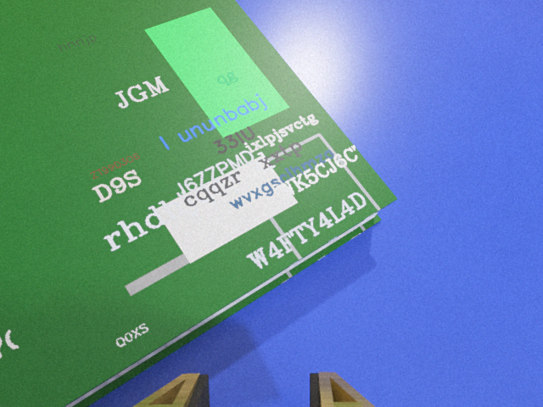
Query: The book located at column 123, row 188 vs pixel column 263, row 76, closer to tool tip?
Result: the book located at column 123, row 188
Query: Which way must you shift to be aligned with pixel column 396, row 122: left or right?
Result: right
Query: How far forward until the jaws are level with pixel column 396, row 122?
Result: 7.7 cm
